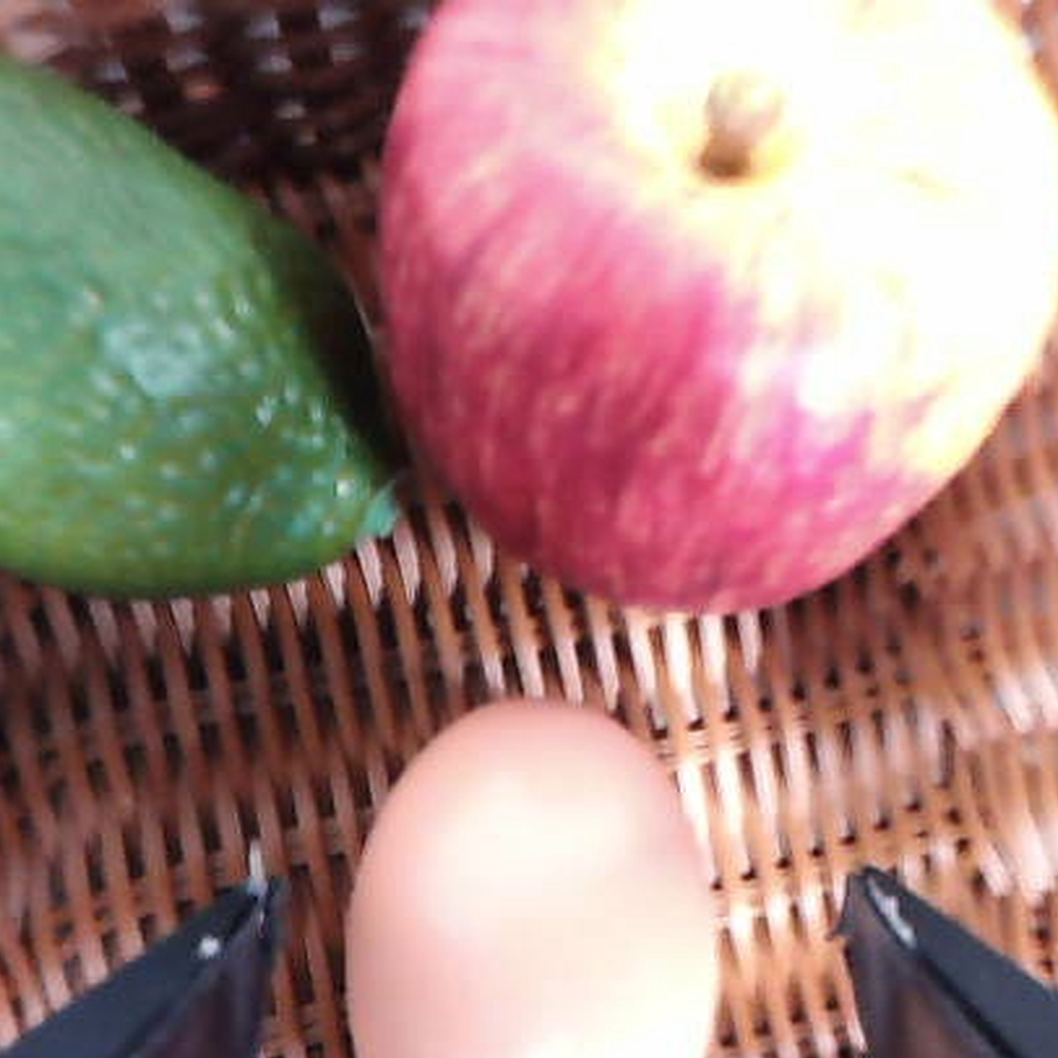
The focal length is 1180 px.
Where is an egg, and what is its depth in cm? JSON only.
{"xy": [532, 978], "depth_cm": 12.7}
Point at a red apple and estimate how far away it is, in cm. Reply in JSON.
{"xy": [725, 261], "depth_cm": 10.0}
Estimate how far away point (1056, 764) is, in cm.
15.6
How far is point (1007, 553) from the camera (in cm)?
15.7
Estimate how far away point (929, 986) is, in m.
0.101
